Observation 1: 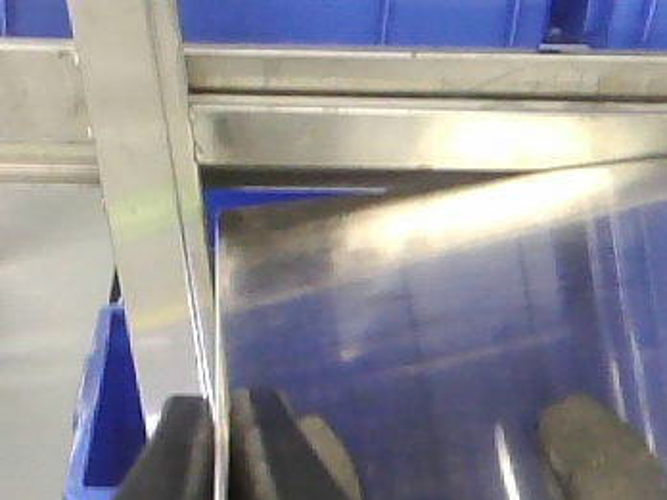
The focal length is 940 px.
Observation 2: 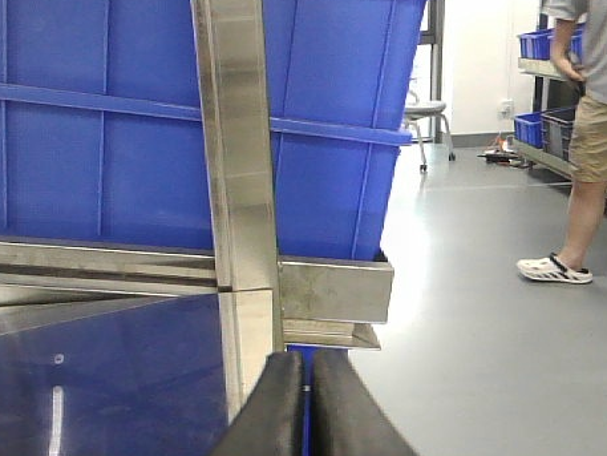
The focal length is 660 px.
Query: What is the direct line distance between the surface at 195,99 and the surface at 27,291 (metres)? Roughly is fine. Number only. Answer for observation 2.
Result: 0.26
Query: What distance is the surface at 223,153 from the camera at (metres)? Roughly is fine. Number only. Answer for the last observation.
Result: 0.63
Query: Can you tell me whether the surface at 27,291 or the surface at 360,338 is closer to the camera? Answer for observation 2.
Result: surface at 27,291
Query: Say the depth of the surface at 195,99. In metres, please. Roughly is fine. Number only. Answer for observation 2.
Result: 0.70
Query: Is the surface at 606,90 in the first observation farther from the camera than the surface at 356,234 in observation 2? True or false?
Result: False.
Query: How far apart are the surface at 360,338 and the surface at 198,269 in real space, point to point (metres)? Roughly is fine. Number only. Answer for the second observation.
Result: 0.22
